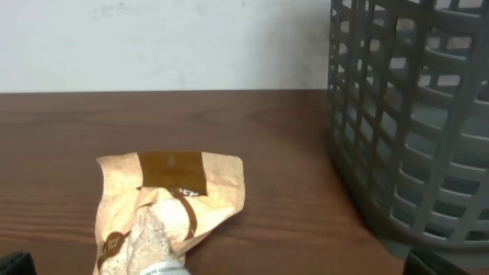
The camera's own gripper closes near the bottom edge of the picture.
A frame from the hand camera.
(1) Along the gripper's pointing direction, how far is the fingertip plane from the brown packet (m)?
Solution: About 0.22 m, forward only.
